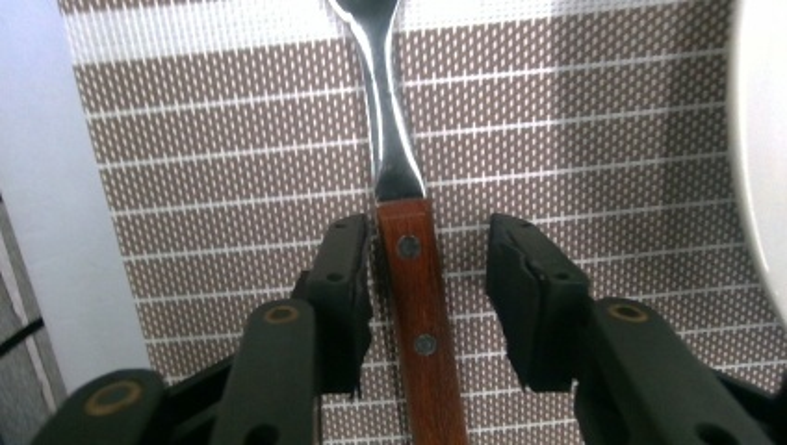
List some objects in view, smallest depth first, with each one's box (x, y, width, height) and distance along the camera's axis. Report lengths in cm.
white plate: [728, 0, 59, 323], 7.0 cm
fork with wooden handle: [330, 0, 138, 445], 10.4 cm
brown woven placemat: [59, 0, 728, 443], 10.5 cm

